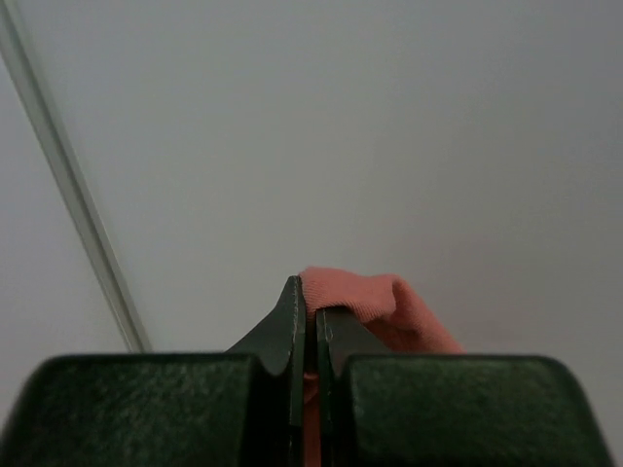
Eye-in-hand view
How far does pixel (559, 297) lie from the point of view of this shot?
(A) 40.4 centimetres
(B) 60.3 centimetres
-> (A) 40.4 centimetres
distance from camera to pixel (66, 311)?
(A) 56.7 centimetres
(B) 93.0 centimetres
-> (A) 56.7 centimetres
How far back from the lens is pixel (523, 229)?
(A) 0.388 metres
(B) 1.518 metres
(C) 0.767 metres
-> (A) 0.388 metres
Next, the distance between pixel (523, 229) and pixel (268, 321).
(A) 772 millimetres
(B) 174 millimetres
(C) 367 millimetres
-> (C) 367 millimetres
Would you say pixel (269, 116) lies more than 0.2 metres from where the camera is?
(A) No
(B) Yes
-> (B) Yes
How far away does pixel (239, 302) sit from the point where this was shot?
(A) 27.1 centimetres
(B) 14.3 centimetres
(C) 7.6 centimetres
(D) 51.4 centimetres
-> (D) 51.4 centimetres
